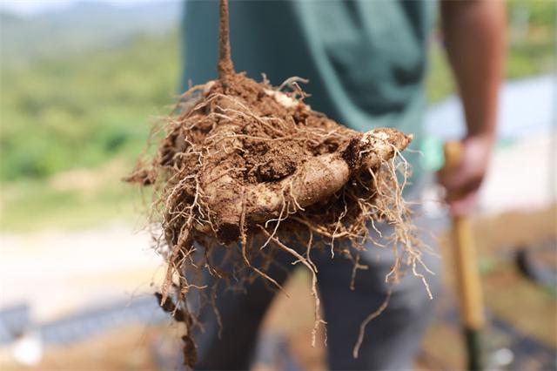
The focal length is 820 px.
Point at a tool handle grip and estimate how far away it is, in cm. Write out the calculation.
Location: (466, 253)
Edges: (450, 142), (474, 328)
Span in the image = √((474 - 450)² + (328 - 142)²) = 188 px
True span ≈ 25.0 cm
Distance from the camera = focal length × true span / span in the image = 820 × 25.0 / 188 = 109.0 cm
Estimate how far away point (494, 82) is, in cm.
94.9
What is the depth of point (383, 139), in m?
0.670
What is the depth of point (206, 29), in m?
0.807
